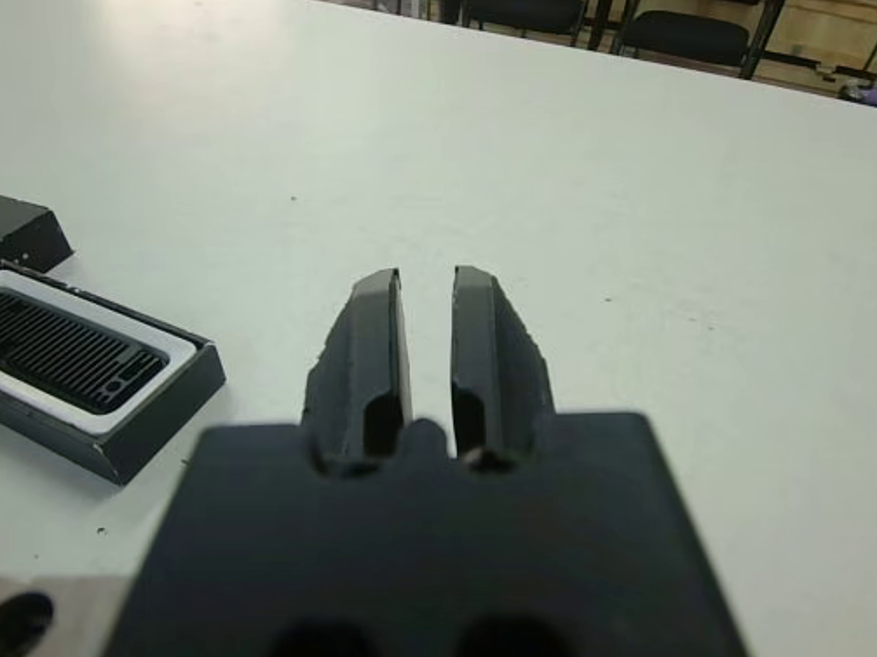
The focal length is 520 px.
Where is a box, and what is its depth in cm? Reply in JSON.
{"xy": [115, 450], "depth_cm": 15.5}
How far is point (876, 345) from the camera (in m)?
0.23
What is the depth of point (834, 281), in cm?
26.9
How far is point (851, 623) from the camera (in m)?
0.14
